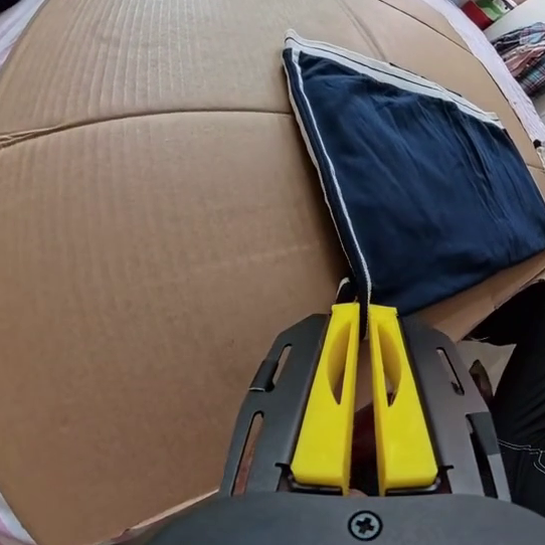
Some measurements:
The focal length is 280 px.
closer one? the surface at (x=477, y=169) / the surface at (x=168, y=451)
Answer in a sentence. Checking the surface at (x=477, y=169) against the surface at (x=168, y=451), the one with less depth is the surface at (x=168, y=451).
From the camera's viewpoint, is the surface at (x=437, y=273) closer in than the surface at (x=440, y=192)? (Y/N) Y
Which is further off, the surface at (x=472, y=153) or the surface at (x=379, y=198)? Answer in a sentence. Of the two, the surface at (x=472, y=153) and the surface at (x=379, y=198), the farther is the surface at (x=472, y=153).
Calculate the distance from the surface at (x=472, y=153) to the surface at (x=437, y=273). Answer in a sentence. The vector from the surface at (x=472, y=153) to the surface at (x=437, y=273) has a length of 14.2 inches.
Measure the straight-line distance from the surface at (x=477, y=169) to the surface at (x=168, y=451). Answer in a sentence. Taking depth into account, the surface at (x=477, y=169) and the surface at (x=168, y=451) are 27.0 inches apart.
What depth does the camera see the surface at (x=178, y=149) at? Answer in a sentence. The surface at (x=178, y=149) sits 11.2 inches from the camera.
Measure how far the surface at (x=379, y=198) and the surface at (x=178, y=149) are from each other. Answer in a sentence. The straight-line distance between the surface at (x=379, y=198) and the surface at (x=178, y=149) is 9.3 inches.
